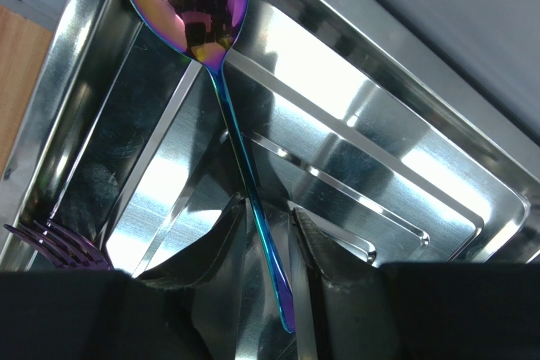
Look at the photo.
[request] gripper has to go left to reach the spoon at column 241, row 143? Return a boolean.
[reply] True
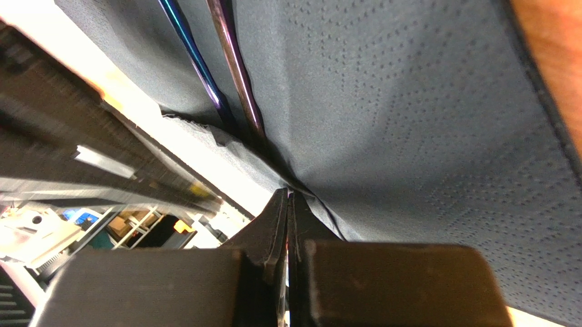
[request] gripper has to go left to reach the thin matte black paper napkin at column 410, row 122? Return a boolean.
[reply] False
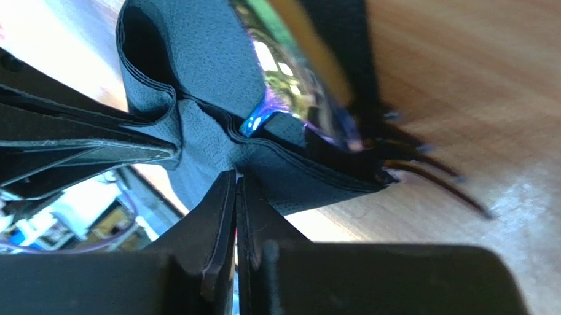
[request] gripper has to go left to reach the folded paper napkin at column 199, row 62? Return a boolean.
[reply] True
